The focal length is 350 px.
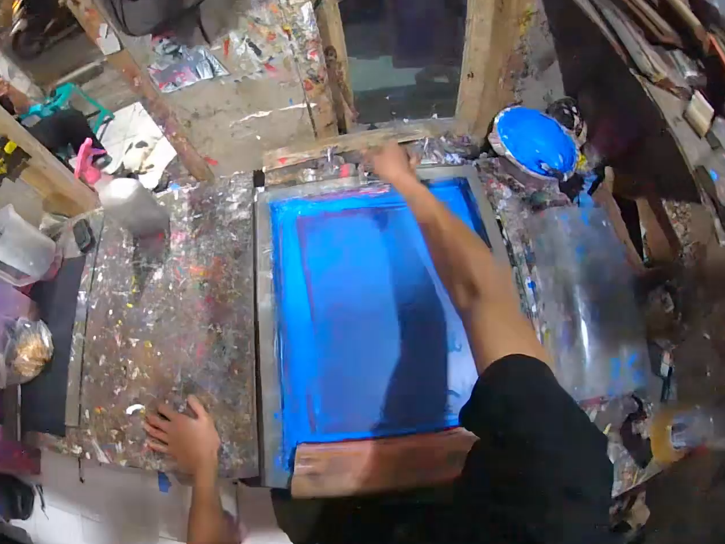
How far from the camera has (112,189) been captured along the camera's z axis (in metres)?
0.538

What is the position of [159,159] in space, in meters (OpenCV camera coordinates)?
(-1.019, -0.612, 1.548)

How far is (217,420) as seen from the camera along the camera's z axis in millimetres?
520

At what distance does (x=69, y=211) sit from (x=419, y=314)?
88.5 centimetres

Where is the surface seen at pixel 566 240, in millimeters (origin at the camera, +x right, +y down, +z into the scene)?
(380, -61, 567)

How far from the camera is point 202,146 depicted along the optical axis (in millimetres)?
701

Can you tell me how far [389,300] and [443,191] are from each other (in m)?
0.236

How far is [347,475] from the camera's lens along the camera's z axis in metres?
0.432

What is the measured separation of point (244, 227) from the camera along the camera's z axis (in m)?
0.669

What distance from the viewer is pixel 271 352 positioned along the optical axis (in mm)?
549

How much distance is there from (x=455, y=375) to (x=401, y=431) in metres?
0.124

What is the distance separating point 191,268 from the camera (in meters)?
0.635

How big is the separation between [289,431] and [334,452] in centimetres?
8.4

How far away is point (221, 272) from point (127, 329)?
234 millimetres

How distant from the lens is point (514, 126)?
2.265ft

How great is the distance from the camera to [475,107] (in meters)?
0.796

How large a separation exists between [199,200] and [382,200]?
393 mm

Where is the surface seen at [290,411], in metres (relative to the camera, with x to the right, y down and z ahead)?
(-0.108, 0.222, 0.521)
